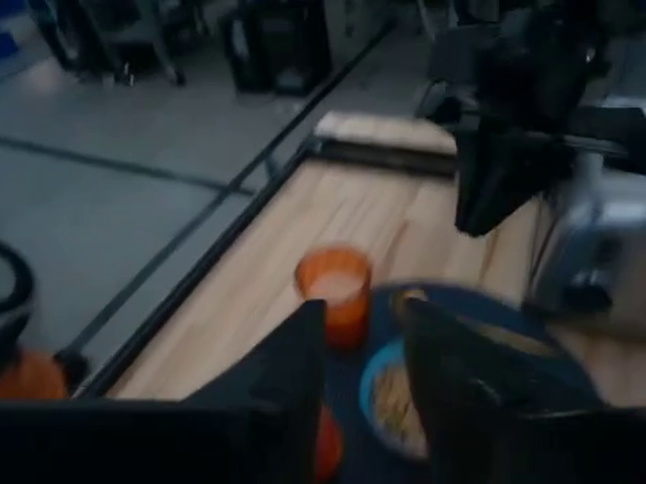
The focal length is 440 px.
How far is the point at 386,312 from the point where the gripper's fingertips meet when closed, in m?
0.484

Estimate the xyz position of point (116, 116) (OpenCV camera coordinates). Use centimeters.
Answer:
(-157.4, -95.9, 333.7)

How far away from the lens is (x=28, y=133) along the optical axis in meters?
3.293

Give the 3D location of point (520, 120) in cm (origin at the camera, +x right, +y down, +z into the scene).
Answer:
(13.3, -8.2, 29.1)

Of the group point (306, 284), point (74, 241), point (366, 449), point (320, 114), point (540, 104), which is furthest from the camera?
point (320, 114)

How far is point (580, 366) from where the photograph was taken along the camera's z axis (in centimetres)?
48.8

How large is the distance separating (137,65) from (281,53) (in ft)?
5.393

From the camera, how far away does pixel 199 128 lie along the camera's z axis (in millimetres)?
3018

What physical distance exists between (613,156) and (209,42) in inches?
184.72

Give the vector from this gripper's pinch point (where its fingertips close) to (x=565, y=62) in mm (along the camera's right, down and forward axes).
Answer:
(137, -130, 154)

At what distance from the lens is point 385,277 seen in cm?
63.1

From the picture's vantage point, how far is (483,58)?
0.263 meters

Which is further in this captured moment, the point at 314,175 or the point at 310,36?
the point at 310,36

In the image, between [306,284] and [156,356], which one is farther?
[156,356]

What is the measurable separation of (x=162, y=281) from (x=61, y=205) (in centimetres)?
105.8

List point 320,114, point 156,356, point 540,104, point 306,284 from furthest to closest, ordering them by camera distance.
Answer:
point 320,114, point 156,356, point 306,284, point 540,104

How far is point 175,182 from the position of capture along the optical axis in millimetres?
2561

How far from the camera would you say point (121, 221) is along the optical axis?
234.9cm

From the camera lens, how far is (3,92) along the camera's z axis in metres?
4.038

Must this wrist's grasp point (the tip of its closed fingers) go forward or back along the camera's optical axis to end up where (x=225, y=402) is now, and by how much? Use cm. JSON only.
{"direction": "back", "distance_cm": 5.0}

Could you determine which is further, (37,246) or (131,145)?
(131,145)

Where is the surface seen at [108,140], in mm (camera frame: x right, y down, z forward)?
(-1503, -712, 3066)

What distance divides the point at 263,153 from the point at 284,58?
83.2 cm

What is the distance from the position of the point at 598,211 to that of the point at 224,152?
2.520 meters

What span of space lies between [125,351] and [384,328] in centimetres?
34.1

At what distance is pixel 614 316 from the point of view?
48.6 centimetres

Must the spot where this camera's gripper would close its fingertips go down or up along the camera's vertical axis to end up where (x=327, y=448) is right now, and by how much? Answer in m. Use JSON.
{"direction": "down", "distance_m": 0.167}
